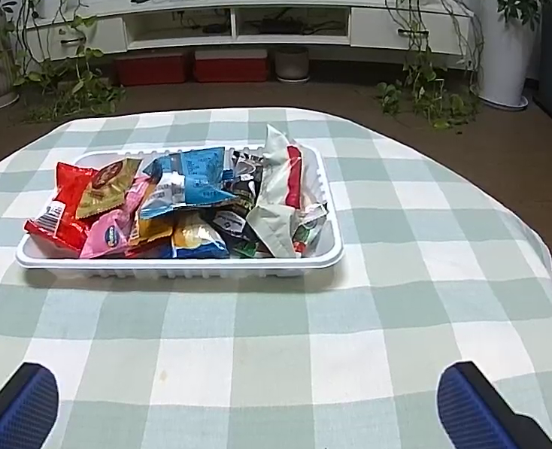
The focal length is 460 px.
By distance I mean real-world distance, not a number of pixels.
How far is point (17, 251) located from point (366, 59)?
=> approx. 214 cm
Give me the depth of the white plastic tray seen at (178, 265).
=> approx. 34 cm
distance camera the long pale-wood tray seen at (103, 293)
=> long pale-wood tray not visible
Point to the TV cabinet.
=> (246, 25)
